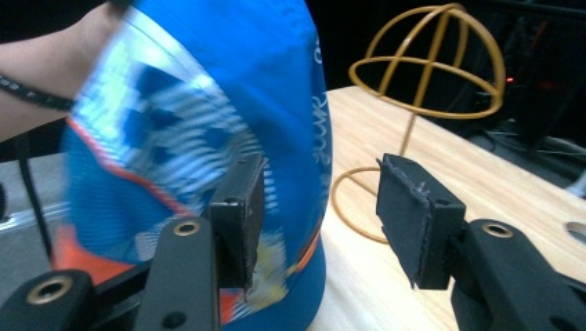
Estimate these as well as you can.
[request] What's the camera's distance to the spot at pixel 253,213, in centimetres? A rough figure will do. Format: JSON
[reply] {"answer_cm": 8}
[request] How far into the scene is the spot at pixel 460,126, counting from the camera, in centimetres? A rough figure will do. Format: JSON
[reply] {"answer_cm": 171}
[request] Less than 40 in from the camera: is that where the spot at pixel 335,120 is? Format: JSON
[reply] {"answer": true}
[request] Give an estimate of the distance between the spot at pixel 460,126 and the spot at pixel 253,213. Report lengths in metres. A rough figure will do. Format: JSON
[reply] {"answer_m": 1.92}
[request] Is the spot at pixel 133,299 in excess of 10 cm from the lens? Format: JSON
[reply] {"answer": false}
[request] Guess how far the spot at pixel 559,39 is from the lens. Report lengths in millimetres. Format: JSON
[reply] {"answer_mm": 1485}
